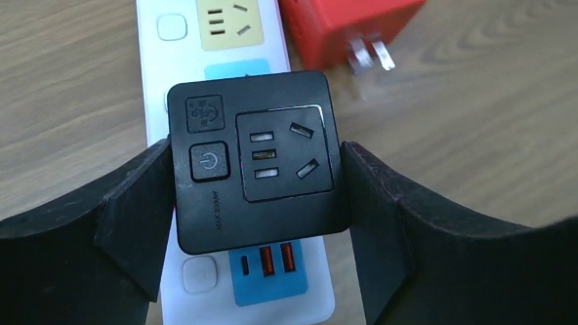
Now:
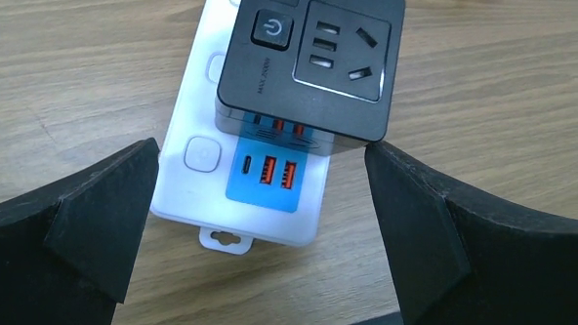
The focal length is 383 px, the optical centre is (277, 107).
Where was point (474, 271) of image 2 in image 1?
on the gripper
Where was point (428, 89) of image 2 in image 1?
hidden
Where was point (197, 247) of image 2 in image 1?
out of view
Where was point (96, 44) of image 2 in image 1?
hidden
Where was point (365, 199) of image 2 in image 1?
out of view
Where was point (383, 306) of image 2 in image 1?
out of view
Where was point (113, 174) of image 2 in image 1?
on the gripper
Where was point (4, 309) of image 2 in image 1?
on the gripper
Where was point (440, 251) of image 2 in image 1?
on the gripper
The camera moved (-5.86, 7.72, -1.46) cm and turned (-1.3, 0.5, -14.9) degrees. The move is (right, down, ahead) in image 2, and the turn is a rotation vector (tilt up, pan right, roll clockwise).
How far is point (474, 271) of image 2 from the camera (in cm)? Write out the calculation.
Match in image 1: it moves with the camera, so can't triangulate
Depth ≈ 7.2 cm
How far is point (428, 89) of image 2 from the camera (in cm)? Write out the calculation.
Match in image 1: hidden, so can't triangulate
Depth ≈ 23.5 cm
